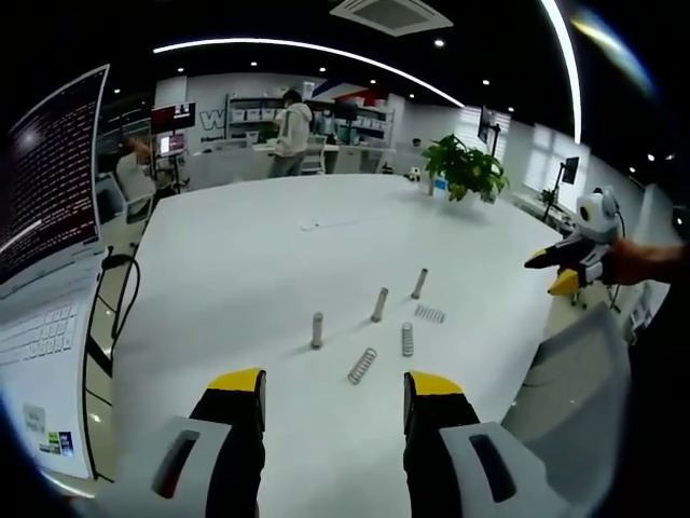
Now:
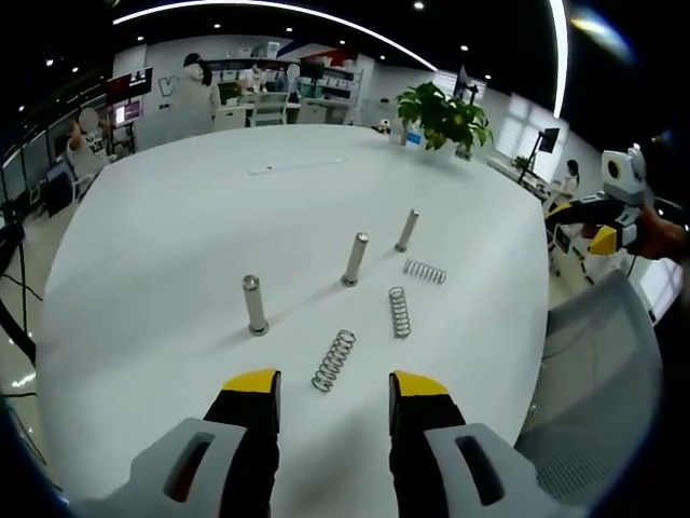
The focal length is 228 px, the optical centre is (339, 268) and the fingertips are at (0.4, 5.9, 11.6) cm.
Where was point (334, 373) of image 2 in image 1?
[361, 374]
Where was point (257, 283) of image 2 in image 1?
[322, 317]
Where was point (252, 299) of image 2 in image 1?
[317, 326]
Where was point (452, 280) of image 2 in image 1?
[450, 319]
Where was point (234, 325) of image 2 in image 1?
[296, 343]
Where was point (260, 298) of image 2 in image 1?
[321, 326]
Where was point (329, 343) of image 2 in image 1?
[360, 356]
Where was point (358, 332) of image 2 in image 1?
[378, 351]
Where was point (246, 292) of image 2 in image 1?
[314, 321]
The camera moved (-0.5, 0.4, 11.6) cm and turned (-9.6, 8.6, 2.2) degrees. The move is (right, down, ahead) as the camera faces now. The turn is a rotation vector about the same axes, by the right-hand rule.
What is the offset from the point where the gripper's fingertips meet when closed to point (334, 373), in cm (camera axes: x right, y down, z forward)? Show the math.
In image 1: (361, 374)
Lens distortion: too large to triangulate
Depth ≈ 16.2 cm
Right of the camera ≈ -0.4 cm
Down from the camera ≈ 8.1 cm
Offset = (right, down, depth) - fingertips = (-0.4, 8.1, 16.2) - (0.4, 5.9, 11.6) = (-0.8, 2.2, 4.6) cm
Between the fingers? no
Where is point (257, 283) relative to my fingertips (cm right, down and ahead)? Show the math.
In image 1: (322, 317)
Lens distortion: too large to triangulate
Depth ≈ 14.1 cm
Right of the camera ≈ -5.3 cm
Down from the camera ≈ 0.9 cm
Offset = (right, down, depth) - fingertips = (-5.3, 0.9, 14.1) - (0.4, 5.9, 11.6) = (-5.7, -5.0, 2.5) cm
Between the fingers? no
